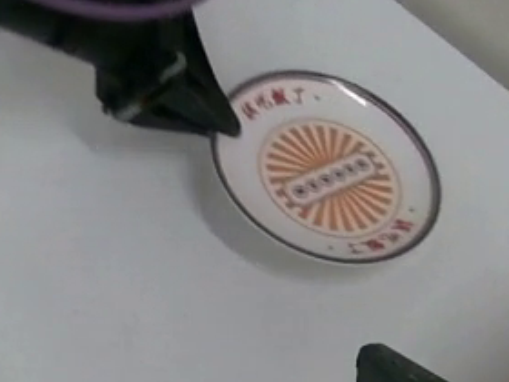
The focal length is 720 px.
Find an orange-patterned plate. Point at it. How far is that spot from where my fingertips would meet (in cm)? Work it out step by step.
Where the fingertips would meet: pixel (147, 364), depth ~ 14.9 cm
Orange-patterned plate: pixel (328, 170), depth ~ 54.8 cm
Ahead = object depth - fingertip depth = 54.8 - 14.9 = 39.9 cm
Right of the fingertips ~ 12.4 cm
Down from the fingertips ~ -9.6 cm
Total distance = sqrt(ahead**2 + right**2 + down**2) = sqrt(39.9**2 + 12.4**2 + (-9.6)**2) = 42.9 cm
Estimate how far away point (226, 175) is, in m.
0.532
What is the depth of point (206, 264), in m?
0.526
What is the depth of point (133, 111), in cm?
49.2
